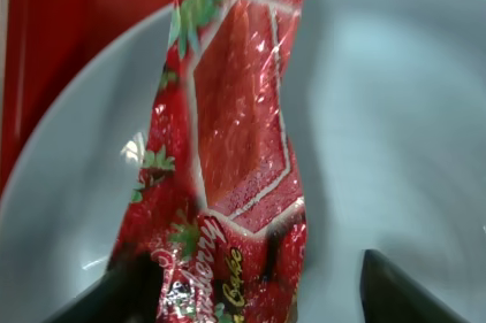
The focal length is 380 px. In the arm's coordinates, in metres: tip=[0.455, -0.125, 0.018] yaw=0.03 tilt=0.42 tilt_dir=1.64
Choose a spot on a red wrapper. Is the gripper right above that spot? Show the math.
Red wrapper: at (215, 217)
Going straight down, the gripper lands at: (257, 270)
Gap right in the image ≈ -0.011 m
Gap up in the image ≈ 0.014 m
Image right, in the arm's axes = (cos(yaw), sin(yaw)) = (cos(0.03), sin(0.03)) = (1.000, 0.030)
Image up, in the arm's axes = (-sin(yaw), cos(yaw)) = (-0.030, 1.000)
Move = gap right · image right + gap up · image up = -0.011 · (1.000, 0.030) + 0.014 · (-0.030, 1.000) = (-0.011, 0.014) m
Goal = tip + move = (0.455, -0.125) + (-0.011, 0.014) = (0.444, -0.111) m
Distance to move = √((-0.011)² + 0.014²) = 0.018 m
Lined up (within 0.02 m)? 0.018 < 0.02, so yes
